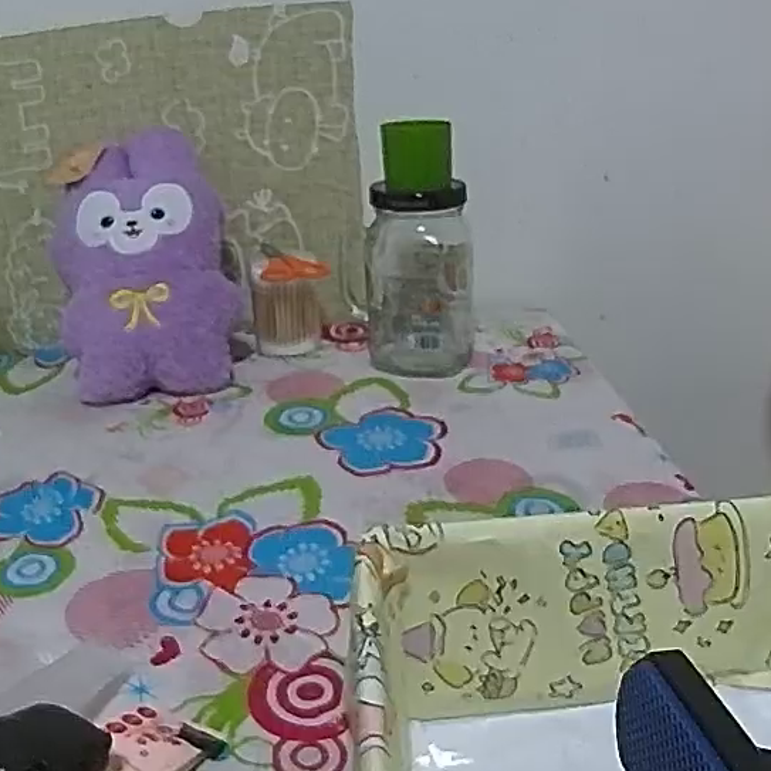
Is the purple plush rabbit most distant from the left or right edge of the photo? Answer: right
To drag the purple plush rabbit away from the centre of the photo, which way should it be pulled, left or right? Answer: left
